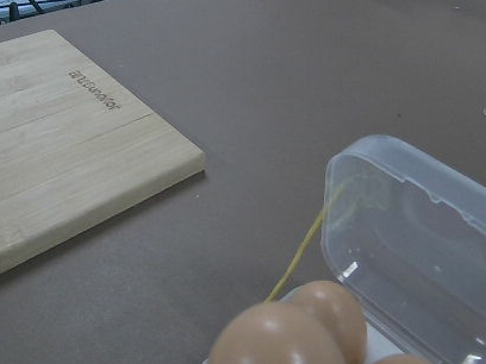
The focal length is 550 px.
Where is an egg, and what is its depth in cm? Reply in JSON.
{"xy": [273, 361], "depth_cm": 14.3}
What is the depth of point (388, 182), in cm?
22.7
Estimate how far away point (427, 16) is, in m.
0.679
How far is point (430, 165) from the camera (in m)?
0.224
